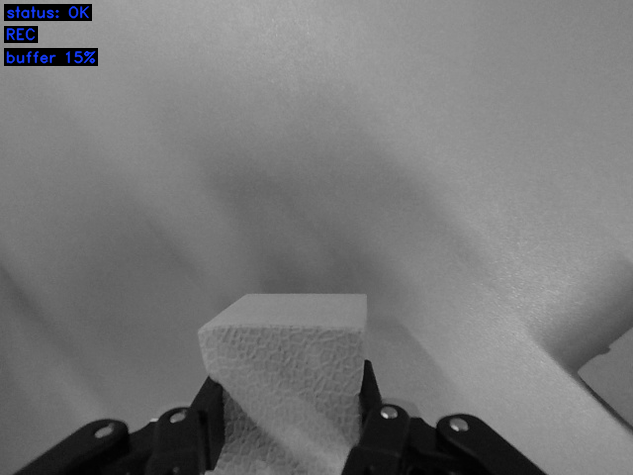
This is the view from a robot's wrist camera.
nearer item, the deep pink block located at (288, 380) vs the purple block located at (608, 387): the deep pink block
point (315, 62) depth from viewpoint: 0.224 meters
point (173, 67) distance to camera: 0.248 meters
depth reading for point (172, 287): 0.254 meters
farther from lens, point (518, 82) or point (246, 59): point (246, 59)
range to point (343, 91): 0.220 meters
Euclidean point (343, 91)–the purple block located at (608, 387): 0.205 meters
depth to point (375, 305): 0.220 meters
